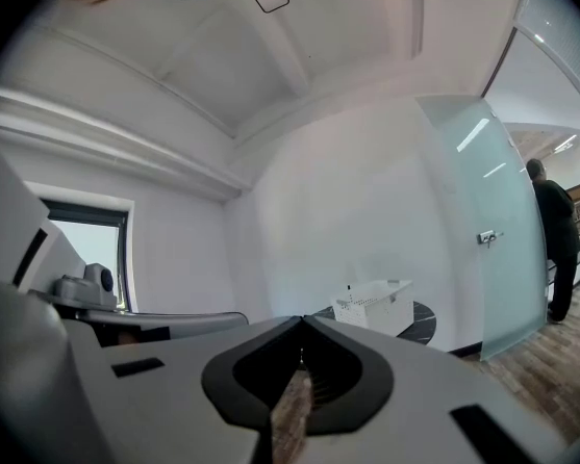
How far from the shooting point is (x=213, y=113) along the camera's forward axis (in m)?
2.00

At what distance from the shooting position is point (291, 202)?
5.039 ft

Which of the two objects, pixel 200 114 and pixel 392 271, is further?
pixel 200 114

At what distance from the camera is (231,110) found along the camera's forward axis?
2039 mm

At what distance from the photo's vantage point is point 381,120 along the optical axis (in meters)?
1.17

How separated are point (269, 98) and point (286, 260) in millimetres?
2291

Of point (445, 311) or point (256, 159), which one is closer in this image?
point (445, 311)

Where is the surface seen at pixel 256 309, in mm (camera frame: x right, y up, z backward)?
(-385, -859, -1634)

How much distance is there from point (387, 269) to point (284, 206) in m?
1.10

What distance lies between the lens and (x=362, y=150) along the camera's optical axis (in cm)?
124.3

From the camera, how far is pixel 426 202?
0.97 metres

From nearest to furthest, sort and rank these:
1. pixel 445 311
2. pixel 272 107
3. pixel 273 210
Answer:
pixel 445 311 → pixel 273 210 → pixel 272 107

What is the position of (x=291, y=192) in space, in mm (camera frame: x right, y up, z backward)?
(7, 388, -1545)

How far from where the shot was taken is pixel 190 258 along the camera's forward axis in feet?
4.98

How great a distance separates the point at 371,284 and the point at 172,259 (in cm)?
171.4

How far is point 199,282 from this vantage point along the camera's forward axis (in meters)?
1.52

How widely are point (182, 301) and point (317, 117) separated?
7.916ft

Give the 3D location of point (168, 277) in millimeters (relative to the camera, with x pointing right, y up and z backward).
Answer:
(-1163, -410, -1280)

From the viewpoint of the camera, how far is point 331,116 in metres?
1.41

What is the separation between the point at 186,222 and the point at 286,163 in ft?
4.06

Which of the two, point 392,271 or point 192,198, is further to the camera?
point 192,198

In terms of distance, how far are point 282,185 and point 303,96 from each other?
135.5 centimetres

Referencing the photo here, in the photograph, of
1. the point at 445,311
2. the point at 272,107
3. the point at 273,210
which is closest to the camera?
the point at 445,311
